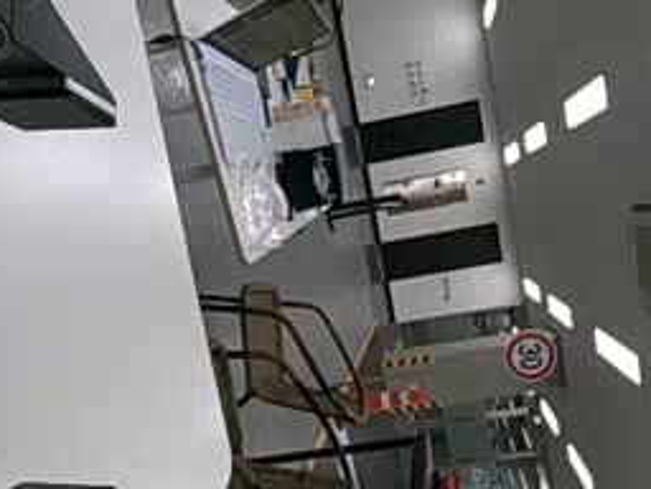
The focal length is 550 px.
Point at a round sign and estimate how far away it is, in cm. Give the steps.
Pixel: (532, 350)
Endpoints: (507, 356), (555, 356)
Apparent size = 555 − 507 = 48 px
True size ≈ 43.5 cm
Distance from the camera = focal length × true size / apparent size = 550 × 43.5 / 48 = 498.4 cm
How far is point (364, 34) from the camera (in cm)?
992.4
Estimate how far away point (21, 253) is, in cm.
39.7
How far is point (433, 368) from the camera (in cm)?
820.5
